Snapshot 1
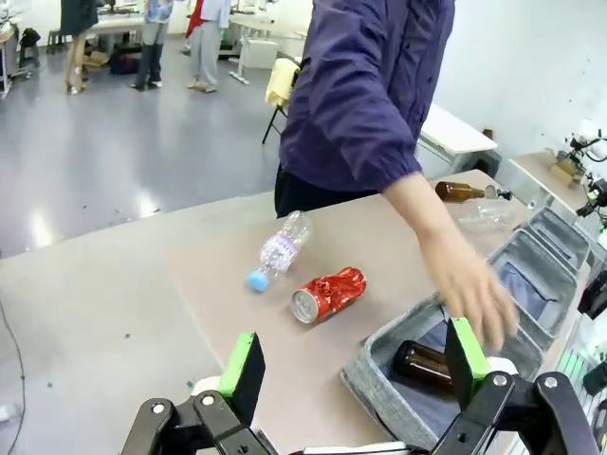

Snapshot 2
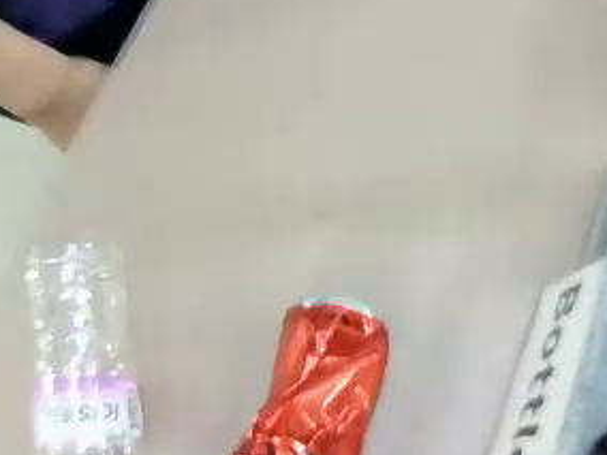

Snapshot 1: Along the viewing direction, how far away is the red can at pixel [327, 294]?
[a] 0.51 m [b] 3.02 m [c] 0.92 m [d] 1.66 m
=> [a]
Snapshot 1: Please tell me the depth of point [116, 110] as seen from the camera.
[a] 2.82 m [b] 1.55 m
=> [a]
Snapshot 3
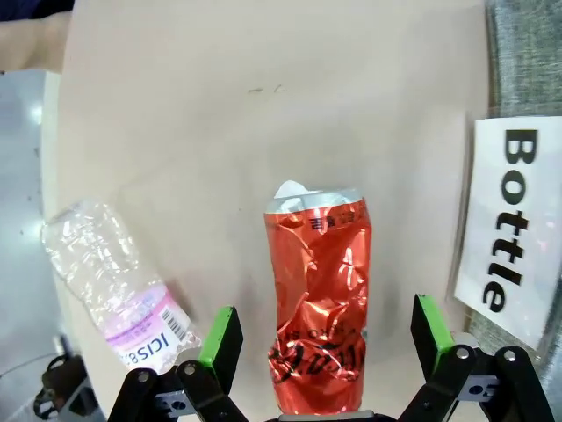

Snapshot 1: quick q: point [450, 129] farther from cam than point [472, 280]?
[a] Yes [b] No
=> [a]
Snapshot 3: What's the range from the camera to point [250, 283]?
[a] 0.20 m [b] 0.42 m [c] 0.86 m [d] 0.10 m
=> [a]
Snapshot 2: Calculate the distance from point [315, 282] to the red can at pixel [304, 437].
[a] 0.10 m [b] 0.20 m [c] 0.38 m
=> [a]
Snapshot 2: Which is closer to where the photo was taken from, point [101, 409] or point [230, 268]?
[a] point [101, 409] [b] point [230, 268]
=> [a]
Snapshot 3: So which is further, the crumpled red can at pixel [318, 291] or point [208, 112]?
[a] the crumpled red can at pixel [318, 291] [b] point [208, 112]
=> [b]
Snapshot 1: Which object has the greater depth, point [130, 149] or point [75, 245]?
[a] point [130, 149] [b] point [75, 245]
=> [a]
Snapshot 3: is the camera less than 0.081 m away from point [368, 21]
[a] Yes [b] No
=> [b]
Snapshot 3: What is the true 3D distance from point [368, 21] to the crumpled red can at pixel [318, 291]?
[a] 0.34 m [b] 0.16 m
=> [b]
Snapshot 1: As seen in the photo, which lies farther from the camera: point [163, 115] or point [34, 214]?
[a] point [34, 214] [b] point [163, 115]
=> [b]
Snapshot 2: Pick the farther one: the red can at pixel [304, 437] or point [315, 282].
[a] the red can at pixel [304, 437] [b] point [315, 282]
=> [b]
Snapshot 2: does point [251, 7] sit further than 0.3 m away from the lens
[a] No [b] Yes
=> [b]
